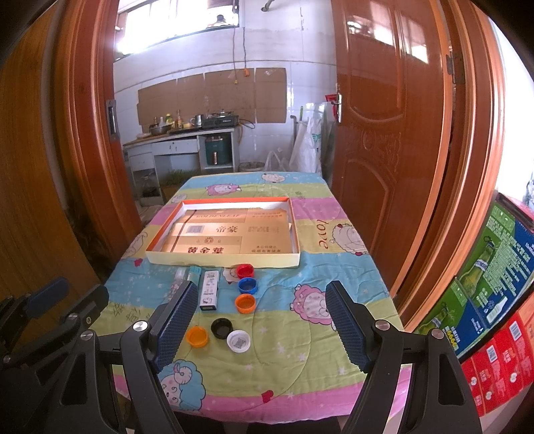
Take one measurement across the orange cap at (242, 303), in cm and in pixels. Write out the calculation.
Actual size ≈ 3.2 cm
Edge pixels: (235, 303), (256, 303)
Apparent size = 256 - 235 = 21 px
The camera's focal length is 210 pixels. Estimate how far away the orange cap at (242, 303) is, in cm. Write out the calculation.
Depth = focal length * actual size / apparent size = 210 * 3.2 / 21 = 32.0 cm
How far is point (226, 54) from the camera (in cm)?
164.3
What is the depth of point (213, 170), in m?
1.945
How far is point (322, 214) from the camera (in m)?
0.529
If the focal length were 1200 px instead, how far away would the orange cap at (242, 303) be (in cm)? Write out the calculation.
Depth = focal length * actual size / apparent size = 1200 * 3.2 / 21 = 182.9 cm
